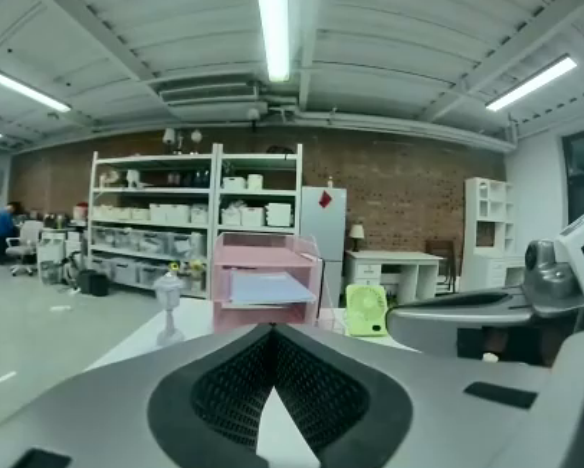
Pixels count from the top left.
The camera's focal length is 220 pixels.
What's the z-distance of the spot at [328, 245] from the camera?
2.47 m
Is the spot at [425, 46] in excess of 0.8 m from the lens?
Yep
Can you tell me which is farther away, the spot at [69, 162] or the spot at [222, 182]?
The spot at [69, 162]
Which one's further back, the spot at [95, 79] or the spot at [371, 291]?
The spot at [95, 79]
Is distance camera to the spot at [410, 291] smaller than 7 m?
Yep
Straight-line distance, the spot at [69, 162] to the spot at [410, 291]?
6.33 m
